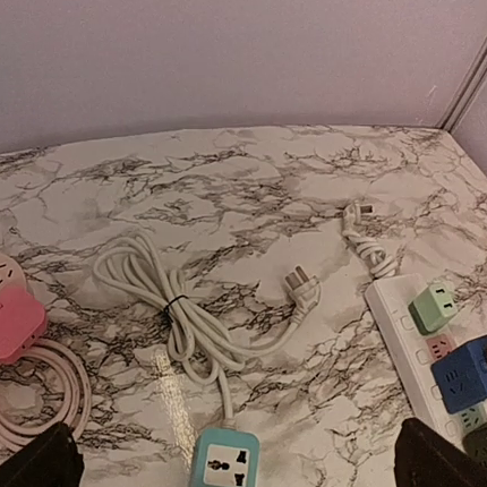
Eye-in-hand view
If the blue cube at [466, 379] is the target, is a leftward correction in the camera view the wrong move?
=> Yes.
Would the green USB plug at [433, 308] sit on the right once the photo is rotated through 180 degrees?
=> No.
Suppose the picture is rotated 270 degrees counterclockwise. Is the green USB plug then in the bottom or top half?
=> Bottom.
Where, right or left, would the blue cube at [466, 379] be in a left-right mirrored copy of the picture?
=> Left.
